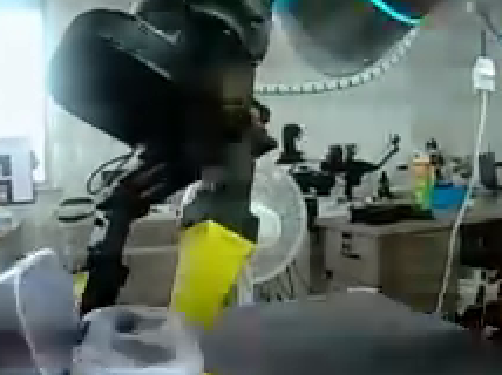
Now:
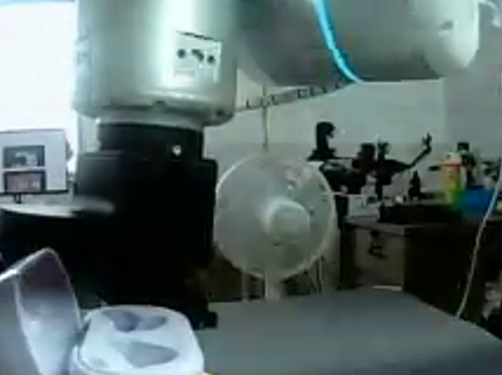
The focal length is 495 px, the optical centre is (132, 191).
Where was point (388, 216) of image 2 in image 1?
[359, 217]
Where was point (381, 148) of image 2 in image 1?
[349, 150]
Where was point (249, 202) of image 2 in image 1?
hidden
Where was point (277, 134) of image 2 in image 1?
hidden
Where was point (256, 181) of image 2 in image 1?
hidden
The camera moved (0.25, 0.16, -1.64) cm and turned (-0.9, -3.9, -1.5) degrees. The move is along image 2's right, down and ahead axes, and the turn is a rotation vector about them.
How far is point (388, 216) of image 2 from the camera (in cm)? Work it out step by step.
Match in image 1: (359, 217)
Lens distortion: too large to triangulate
Depth by eye ≈ 156.3 cm
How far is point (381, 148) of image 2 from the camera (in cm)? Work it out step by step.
Match in image 1: (349, 150)
Lens distortion: too large to triangulate
Depth by eye ≈ 173.4 cm
